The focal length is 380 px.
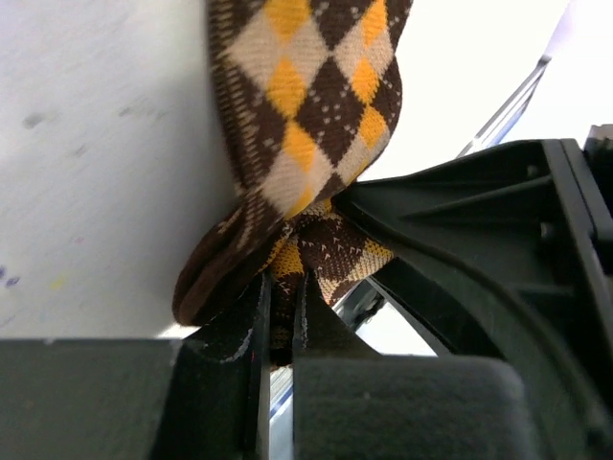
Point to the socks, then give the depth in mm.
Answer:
(306, 125), 104 mm

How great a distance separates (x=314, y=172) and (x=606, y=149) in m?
0.087

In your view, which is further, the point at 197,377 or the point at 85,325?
the point at 85,325

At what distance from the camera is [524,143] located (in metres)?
0.128

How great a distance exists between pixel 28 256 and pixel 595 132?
0.156m

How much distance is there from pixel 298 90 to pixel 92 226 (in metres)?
0.060

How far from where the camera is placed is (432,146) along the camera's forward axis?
259 millimetres

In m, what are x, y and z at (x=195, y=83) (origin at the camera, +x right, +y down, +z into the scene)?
(-0.025, -0.034, 0.084)

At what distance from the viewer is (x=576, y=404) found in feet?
0.226

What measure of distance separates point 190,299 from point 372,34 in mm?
98

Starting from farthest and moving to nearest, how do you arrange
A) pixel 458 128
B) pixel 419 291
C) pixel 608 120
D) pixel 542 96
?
pixel 542 96 > pixel 608 120 > pixel 458 128 > pixel 419 291

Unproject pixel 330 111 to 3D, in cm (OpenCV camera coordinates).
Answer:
(0.8, -3.5, 10.9)

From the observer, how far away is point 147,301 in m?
0.112

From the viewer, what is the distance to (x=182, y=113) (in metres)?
0.086

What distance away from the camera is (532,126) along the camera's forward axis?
50.3cm

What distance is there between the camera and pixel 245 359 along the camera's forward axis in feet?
0.233

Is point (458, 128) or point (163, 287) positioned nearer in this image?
point (163, 287)

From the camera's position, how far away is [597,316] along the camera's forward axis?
7.9cm
